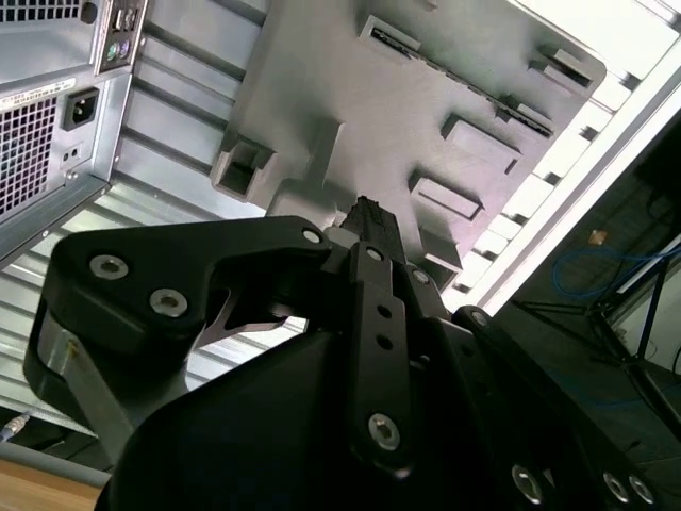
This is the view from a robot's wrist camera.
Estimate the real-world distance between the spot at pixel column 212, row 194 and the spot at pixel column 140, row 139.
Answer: Estimated: 6.7 centimeters.
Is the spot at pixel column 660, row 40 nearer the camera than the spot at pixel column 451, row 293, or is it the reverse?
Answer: Should be the spot at pixel column 660, row 40.
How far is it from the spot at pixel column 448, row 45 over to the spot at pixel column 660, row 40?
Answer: About 13.8 centimeters.
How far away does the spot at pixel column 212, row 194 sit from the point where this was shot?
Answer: About 34.7 centimeters from the camera.
